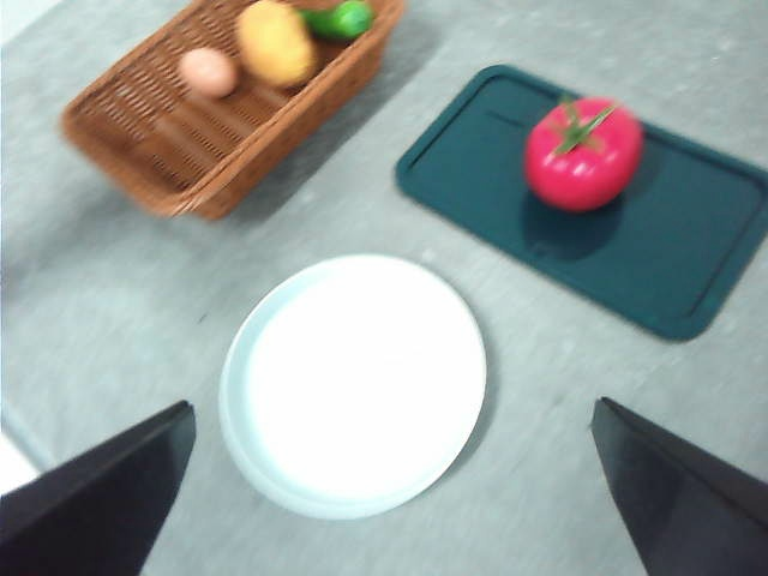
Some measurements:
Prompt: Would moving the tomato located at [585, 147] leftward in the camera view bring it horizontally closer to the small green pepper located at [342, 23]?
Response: yes

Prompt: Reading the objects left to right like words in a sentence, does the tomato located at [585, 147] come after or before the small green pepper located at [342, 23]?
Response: after

